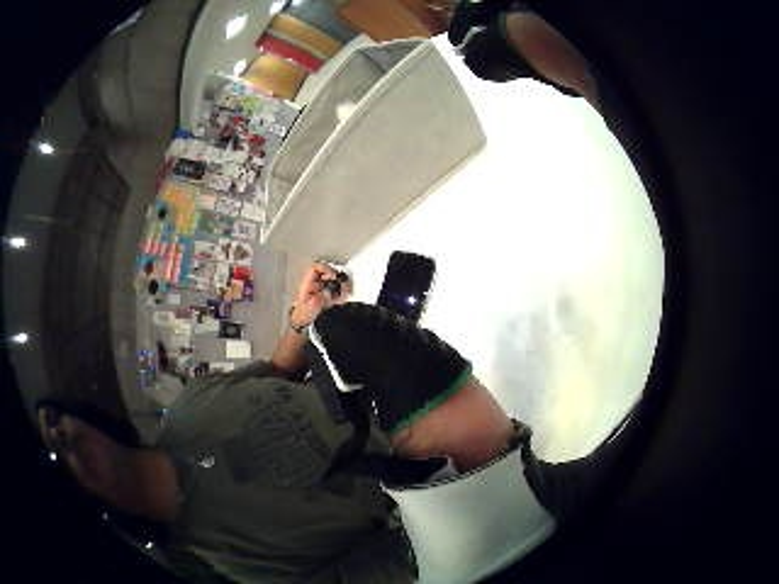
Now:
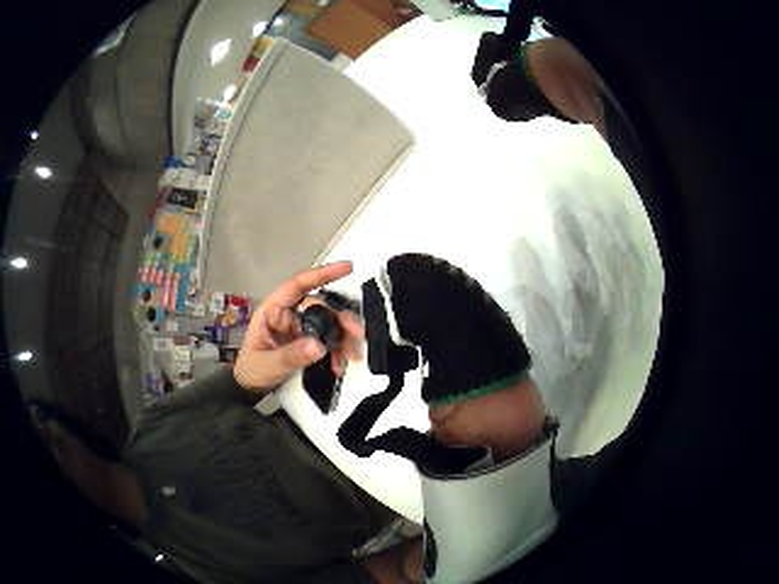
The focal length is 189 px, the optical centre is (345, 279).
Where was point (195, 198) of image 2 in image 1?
[203, 169]
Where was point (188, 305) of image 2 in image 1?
[191, 278]
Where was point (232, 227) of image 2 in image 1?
[332, 181]
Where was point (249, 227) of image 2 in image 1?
[347, 184]
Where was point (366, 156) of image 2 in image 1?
[456, 145]
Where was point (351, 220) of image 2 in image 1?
[427, 193]
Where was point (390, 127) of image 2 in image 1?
[478, 128]
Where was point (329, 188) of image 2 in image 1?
[423, 163]
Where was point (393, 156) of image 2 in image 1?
[471, 149]
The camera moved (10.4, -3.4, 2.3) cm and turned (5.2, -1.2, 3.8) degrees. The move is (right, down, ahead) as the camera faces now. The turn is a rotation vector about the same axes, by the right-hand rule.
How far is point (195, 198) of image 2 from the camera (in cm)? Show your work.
In image 1: (203, 169)
Lens distortion: too large to triangulate
Depth by eye: about 177.4 cm
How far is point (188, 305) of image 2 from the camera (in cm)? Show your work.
In image 1: (191, 278)
Lens distortion: too large to triangulate
Depth by eye: about 161.8 cm
